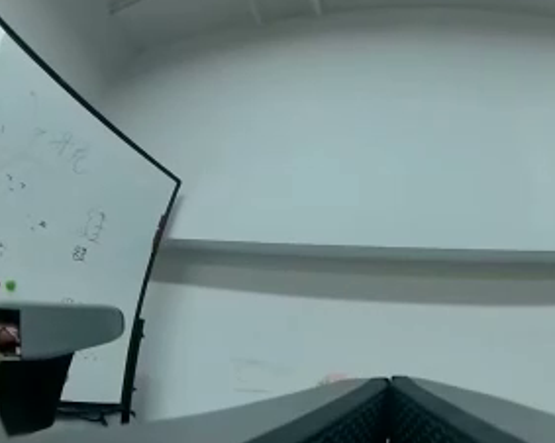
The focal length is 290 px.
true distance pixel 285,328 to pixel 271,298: 0.128 meters
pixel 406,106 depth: 1.091 meters
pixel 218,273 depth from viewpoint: 1.299 meters
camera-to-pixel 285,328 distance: 1.071 meters
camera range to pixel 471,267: 0.860 meters
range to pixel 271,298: 1.145 meters
